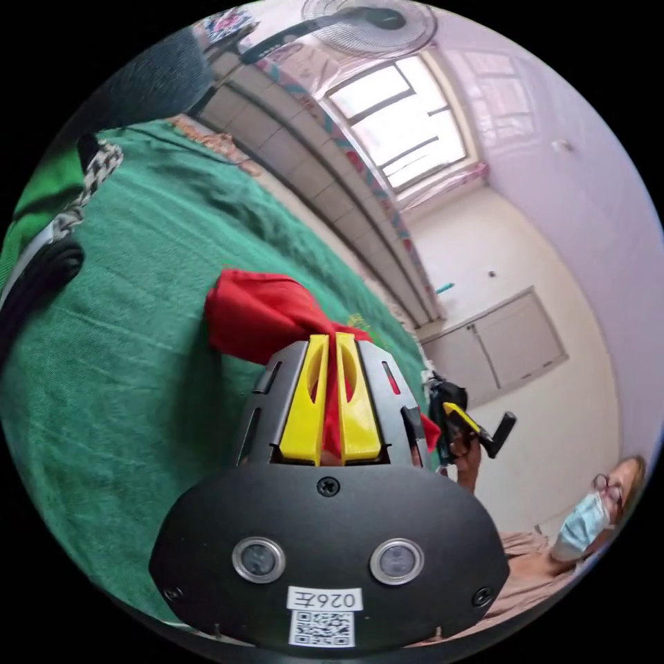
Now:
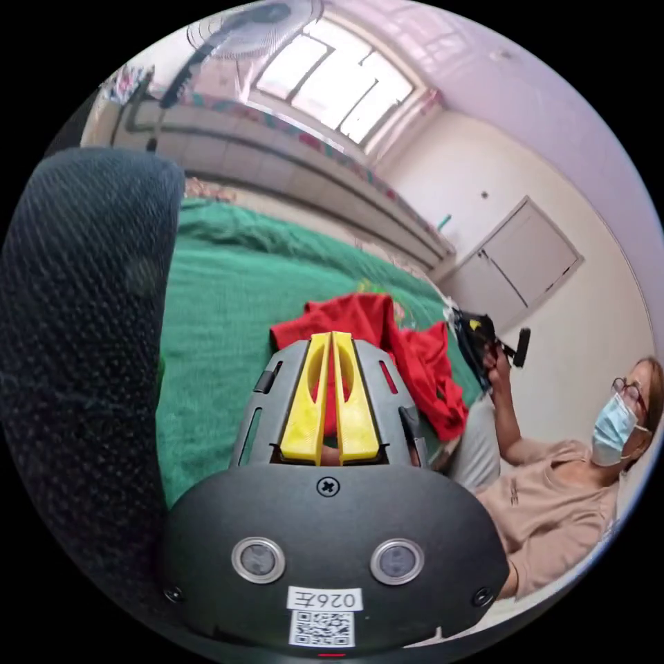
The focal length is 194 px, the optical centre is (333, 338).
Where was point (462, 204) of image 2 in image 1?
[468, 276]
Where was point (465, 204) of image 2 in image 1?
[471, 277]
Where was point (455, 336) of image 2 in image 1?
[428, 402]
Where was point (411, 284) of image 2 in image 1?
[399, 335]
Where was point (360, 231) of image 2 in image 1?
[366, 267]
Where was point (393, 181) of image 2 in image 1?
[413, 233]
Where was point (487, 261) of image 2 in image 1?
[473, 335]
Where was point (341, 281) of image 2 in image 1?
[333, 305]
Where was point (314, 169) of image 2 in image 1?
[347, 189]
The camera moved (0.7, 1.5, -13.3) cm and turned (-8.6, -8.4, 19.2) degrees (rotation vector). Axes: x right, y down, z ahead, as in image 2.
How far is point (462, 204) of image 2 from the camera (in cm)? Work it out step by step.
In image 1: (468, 276)
Lens distortion: too large to triangulate
Estimated depth ≈ 263.5 cm
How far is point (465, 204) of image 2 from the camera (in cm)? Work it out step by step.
In image 1: (471, 277)
Lens distortion: too large to triangulate
Estimated depth ≈ 259.2 cm
